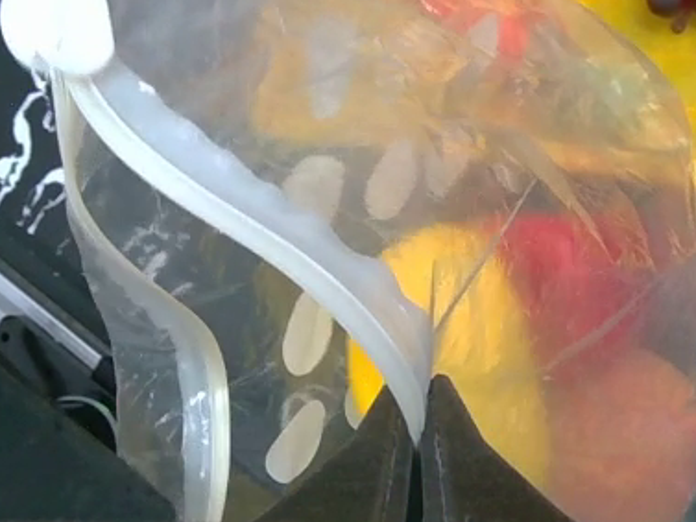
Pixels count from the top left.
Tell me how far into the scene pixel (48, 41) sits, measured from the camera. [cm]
12.1 centimeters.
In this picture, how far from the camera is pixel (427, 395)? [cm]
12.6 centimeters.
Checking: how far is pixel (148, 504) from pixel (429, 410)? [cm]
10.3 centimeters.
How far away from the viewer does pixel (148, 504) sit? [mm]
197 millimeters.
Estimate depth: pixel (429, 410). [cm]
12.1 centimeters.
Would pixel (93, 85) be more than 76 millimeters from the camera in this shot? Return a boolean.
True
